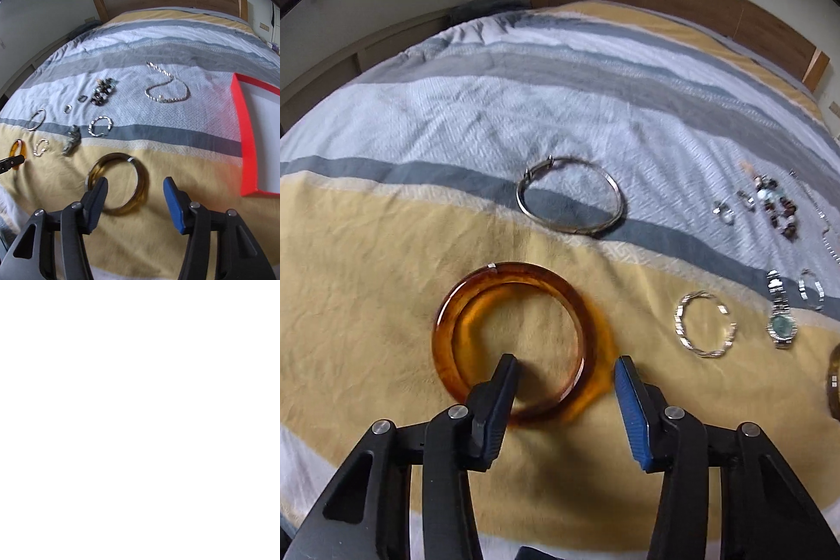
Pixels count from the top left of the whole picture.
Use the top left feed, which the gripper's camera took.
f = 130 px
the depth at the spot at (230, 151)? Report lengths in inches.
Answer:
Roughly 5.7 in.
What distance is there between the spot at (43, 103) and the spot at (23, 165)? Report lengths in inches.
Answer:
Roughly 7.6 in.
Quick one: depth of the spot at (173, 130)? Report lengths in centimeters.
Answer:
Roughly 17.1 cm.
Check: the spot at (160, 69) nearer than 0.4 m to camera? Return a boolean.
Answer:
True
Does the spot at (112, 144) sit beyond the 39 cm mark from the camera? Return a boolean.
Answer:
False
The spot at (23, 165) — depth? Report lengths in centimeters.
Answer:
Roughly 19.4 cm.
